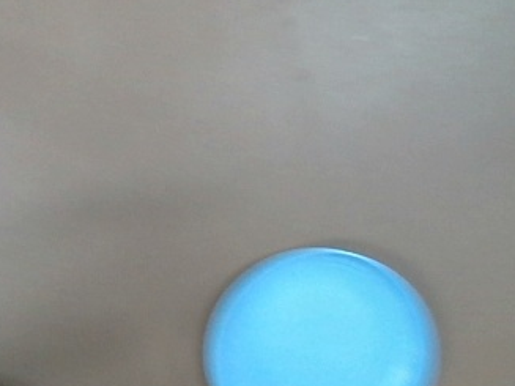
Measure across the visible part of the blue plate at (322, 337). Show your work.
Actual span ~ 20.9 cm
Edge pixels: (210, 383), (431, 321)
Apparent span = sqrt((431 - 210)**2 + (383 - 321)**2) = 230 px
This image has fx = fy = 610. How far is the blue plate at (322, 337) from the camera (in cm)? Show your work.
Distance from the camera = focal length * actual span / apparent span = 610 * 20.9 / 230 = 55.4 cm
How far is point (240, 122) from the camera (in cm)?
54.6
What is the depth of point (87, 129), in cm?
55.6
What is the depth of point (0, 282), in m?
0.582
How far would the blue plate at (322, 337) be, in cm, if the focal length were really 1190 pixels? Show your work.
Distance from the camera = focal length * actual span / apparent span = 1190 * 20.9 / 230 = 108.1 cm
